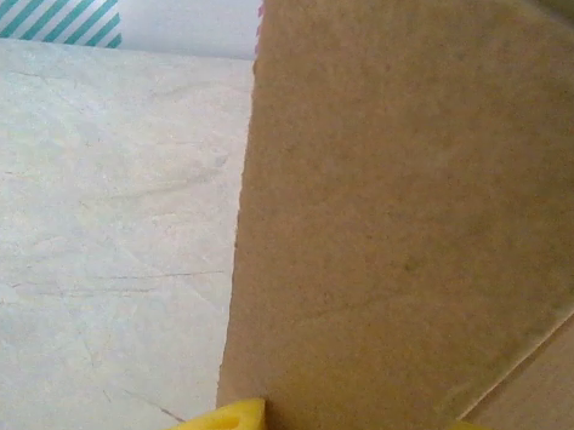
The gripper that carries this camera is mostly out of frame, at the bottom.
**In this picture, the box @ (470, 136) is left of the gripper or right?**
right

